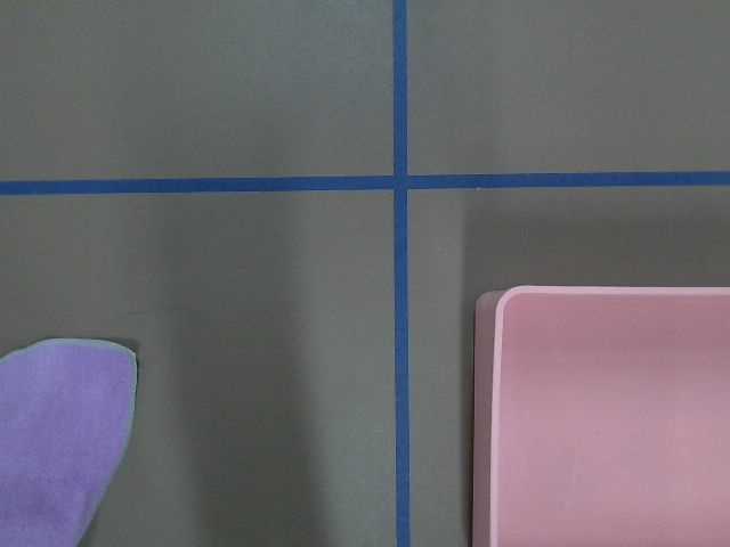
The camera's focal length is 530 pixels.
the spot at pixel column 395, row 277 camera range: 387 millimetres
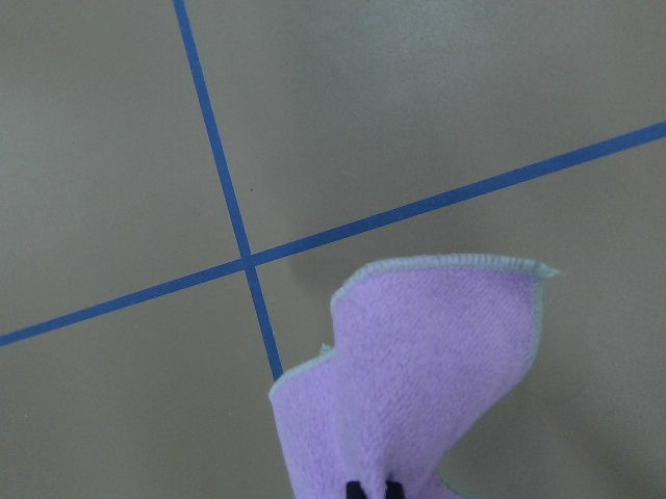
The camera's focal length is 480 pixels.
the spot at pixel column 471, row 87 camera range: 351 millimetres
